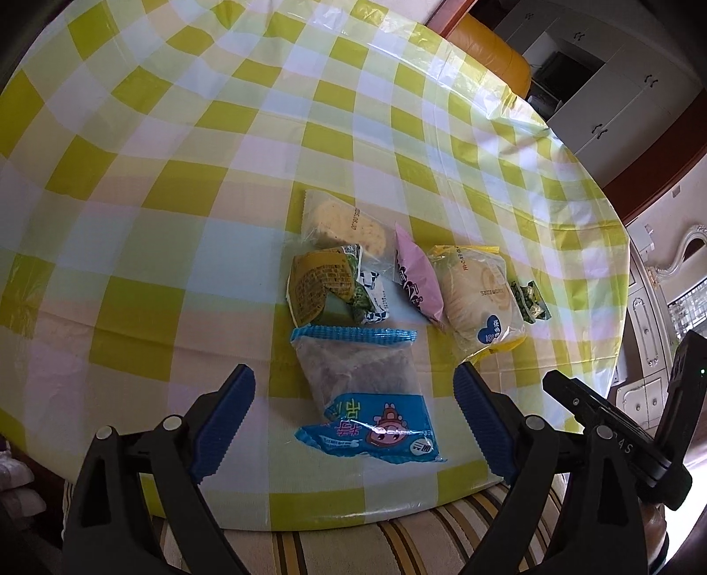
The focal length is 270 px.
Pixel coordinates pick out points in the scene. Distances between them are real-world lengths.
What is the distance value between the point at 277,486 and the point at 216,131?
286mm

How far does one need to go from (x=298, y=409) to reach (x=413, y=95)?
0.46 m

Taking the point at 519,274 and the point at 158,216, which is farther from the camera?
the point at 519,274

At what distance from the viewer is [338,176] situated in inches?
9.33

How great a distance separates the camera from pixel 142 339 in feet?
0.38

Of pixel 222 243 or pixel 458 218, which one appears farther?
pixel 458 218

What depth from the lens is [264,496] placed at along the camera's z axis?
0.11 meters

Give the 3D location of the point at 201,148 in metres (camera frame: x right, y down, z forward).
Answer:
(-0.133, -0.127, 0.185)

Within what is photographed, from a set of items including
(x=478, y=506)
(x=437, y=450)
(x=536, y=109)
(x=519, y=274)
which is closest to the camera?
(x=437, y=450)

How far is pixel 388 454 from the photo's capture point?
0.377 ft

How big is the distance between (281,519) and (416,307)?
6.48 inches

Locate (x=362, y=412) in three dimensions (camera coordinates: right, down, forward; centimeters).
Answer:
(0.3, 5.2, 11.1)

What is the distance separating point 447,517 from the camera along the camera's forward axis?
13.5cm

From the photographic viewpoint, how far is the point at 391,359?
139 mm

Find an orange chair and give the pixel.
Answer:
[495, 52]

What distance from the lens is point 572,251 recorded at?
378mm

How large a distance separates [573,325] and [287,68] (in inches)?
23.06

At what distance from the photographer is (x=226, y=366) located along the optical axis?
0.439 ft
